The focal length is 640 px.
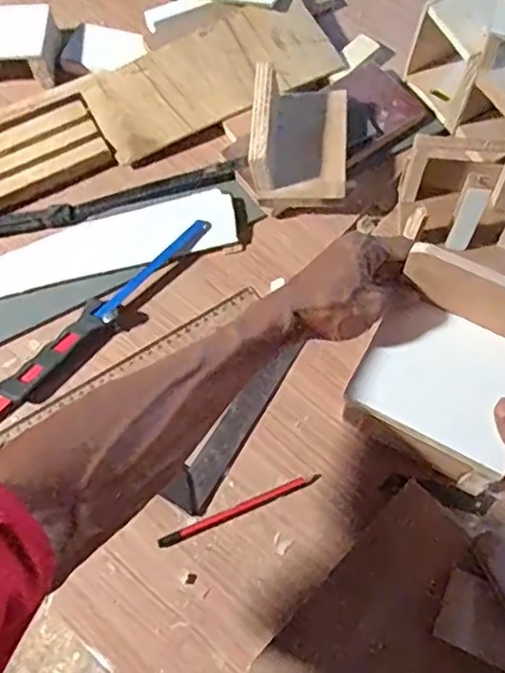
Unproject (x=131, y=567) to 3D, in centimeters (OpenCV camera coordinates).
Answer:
(-9.7, 18.6, 54.2)

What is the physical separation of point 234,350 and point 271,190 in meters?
0.236

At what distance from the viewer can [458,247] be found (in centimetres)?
60.9

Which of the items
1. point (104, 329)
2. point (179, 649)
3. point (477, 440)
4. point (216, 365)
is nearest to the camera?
point (216, 365)

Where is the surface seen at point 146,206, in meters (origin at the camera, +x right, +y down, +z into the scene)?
(-0.108, -0.133, 0.648)

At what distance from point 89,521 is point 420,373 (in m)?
0.261

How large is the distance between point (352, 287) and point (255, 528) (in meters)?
0.225

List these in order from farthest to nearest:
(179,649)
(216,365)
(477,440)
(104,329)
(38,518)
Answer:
(104,329)
(179,649)
(477,440)
(216,365)
(38,518)

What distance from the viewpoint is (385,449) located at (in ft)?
1.821

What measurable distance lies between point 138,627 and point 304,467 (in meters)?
0.178

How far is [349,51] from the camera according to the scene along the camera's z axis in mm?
703

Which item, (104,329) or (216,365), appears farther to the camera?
(104,329)

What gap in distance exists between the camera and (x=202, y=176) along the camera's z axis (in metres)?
0.655

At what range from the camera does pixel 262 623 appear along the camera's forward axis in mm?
521

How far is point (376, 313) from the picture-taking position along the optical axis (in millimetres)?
456

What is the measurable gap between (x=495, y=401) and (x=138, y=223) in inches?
14.89

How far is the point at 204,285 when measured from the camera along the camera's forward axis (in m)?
0.630

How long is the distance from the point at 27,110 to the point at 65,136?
5.7 centimetres

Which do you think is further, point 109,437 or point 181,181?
point 181,181

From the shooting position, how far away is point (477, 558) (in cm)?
50.0

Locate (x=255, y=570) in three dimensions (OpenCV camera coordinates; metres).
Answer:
(0.003, 0.188, 0.536)

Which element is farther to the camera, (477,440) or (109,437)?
(477,440)

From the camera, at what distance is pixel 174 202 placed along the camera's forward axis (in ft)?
2.125
